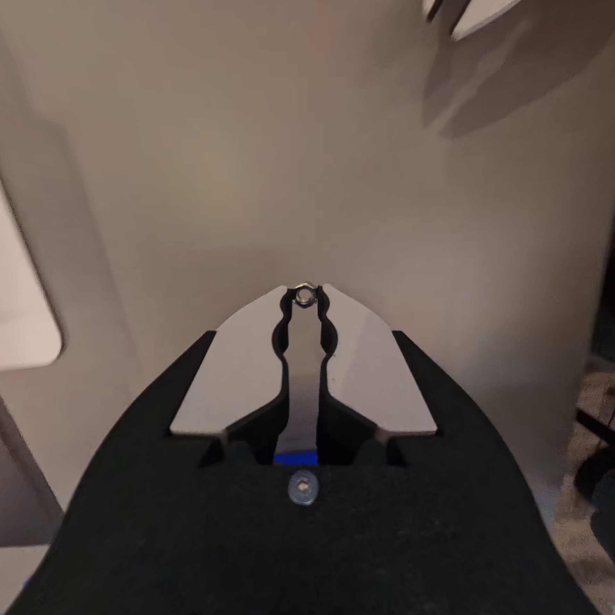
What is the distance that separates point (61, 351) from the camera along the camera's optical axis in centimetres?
25.0

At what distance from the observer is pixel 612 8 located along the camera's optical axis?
0.170 m

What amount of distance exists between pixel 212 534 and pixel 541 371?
311 millimetres

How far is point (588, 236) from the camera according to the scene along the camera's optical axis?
209 mm

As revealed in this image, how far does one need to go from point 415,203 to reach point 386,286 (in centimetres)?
6.9

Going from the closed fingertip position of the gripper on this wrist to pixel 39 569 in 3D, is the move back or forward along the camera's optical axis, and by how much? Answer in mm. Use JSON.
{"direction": "back", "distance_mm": 100}

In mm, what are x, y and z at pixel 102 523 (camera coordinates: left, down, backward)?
(37, 40, -47)

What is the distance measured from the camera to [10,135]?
0.199 m

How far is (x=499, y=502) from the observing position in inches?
1.98

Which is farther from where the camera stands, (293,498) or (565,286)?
(565,286)

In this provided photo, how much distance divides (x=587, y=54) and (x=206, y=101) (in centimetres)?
26.7

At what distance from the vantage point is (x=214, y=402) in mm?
69

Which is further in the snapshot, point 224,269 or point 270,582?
point 224,269

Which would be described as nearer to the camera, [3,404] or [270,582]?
[270,582]

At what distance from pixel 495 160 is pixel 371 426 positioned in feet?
0.759

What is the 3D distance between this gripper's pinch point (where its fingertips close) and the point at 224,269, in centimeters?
11.1

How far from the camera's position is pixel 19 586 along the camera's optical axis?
0.357 meters

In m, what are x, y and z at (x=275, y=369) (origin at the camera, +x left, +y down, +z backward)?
(0.010, 0.019, -0.079)

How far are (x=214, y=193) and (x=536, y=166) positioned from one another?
9.82 inches

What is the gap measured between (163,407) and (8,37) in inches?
11.81

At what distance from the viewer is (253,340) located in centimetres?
9.0

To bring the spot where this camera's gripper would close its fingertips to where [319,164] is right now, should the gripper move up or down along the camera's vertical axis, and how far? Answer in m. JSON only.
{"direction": "up", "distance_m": 0.101}

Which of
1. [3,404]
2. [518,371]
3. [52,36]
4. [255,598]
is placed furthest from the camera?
[3,404]

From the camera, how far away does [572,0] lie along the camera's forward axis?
0.555 feet

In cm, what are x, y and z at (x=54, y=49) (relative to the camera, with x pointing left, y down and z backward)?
(17.9, -18.4, -18.3)

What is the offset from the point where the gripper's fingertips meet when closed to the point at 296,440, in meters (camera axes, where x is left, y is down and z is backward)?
(0.011, 0.151, -0.131)

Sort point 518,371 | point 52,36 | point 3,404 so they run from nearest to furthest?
point 52,36 < point 518,371 < point 3,404
